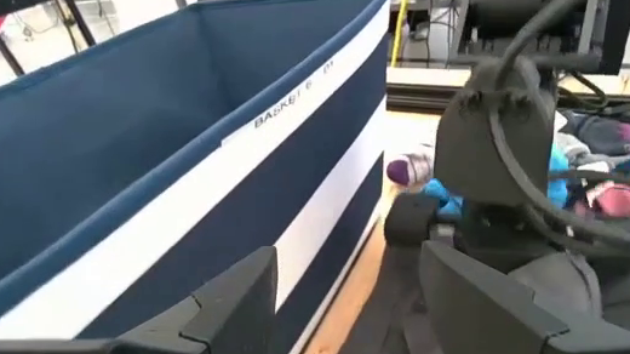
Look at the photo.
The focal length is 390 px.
lateral correction for the cloth @ (619, 200)	Right: 29 cm.
the cloth @ (619, 200) along-axis offset from fingertips	27 cm.
